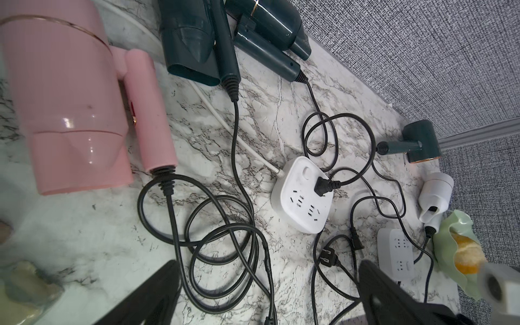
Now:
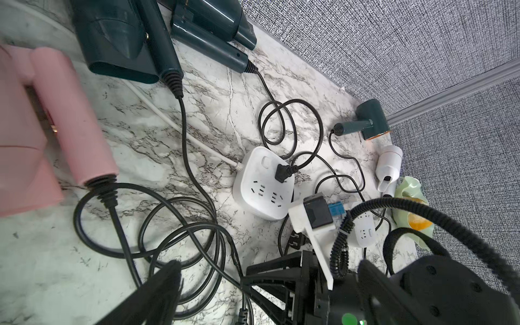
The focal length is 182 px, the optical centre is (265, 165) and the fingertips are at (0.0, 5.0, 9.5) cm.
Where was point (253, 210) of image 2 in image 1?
[290, 219]
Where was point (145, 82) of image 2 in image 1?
[208, 84]
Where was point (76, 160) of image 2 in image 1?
[147, 149]
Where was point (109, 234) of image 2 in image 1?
[162, 219]
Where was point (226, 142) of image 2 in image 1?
[270, 148]
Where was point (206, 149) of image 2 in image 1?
[251, 152]
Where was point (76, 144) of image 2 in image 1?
[149, 135]
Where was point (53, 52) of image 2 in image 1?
[142, 53]
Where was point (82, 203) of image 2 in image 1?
[146, 188]
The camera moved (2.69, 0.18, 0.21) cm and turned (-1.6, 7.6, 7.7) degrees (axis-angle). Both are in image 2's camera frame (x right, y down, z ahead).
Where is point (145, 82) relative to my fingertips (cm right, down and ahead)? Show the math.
In image 1: (208, 84)
Lens distortion: small, but non-square pixels can throw off triangulation
Estimated depth ≈ 22.4 cm
Right of the camera ≈ -14.8 cm
Down from the camera ≈ -9.6 cm
Offset = (right, down, depth) - fingertips = (-14.8, -9.6, 22.4) - (0.0, 5.0, 9.5) = (-14.8, -14.6, 12.9) cm
Would the fingertips close on that exact spot? no
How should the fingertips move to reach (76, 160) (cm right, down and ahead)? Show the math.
In image 1: (147, 149)
Lens distortion: small
Without the rotation = (147, 149) rotated by (1.6, -7.6, -7.7) degrees = (107, 161)
Disparity in x = 107 - 76 = 31 px
Pixels from centre = 107 - 265 = -158 px
Depth = (focal length × move right - pixels from centre × move ahead) / disparity = (182 × 2.69 - (-158) × 0.21) / 31 = (489.58 - (-33.18)) / 31 = 522.76 / 31 = 16.9 cm
Right of the camera ≈ -17.7 cm
Down from the camera ≈ -0.5 cm
Offset = (right, down, depth) - fingertips = (-17.7, -0.5, 16.9) - (0.0, 5.0, 9.5) = (-17.7, -5.5, 7.4) cm
Would the fingertips close on that exact spot? no
